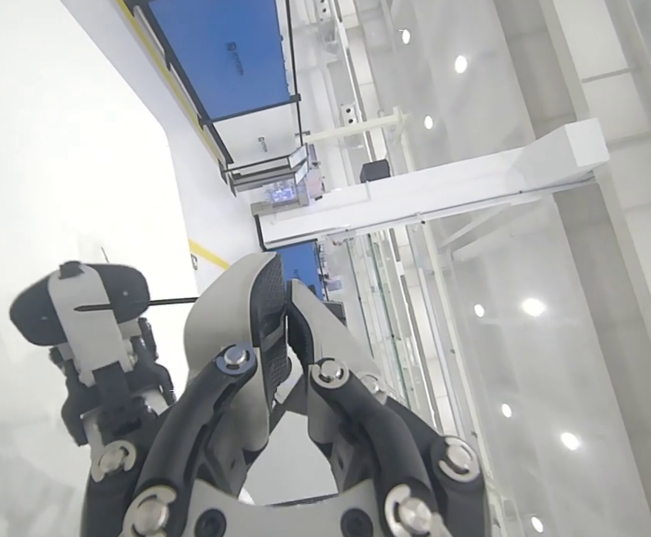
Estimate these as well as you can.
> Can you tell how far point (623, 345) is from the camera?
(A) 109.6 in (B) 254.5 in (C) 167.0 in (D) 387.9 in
A
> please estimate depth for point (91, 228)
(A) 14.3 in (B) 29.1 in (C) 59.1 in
A
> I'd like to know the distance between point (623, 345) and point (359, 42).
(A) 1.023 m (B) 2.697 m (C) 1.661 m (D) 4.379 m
D
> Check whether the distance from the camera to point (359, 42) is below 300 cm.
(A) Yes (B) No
B
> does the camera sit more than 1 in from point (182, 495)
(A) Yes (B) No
A
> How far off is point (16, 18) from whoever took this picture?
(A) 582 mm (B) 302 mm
B
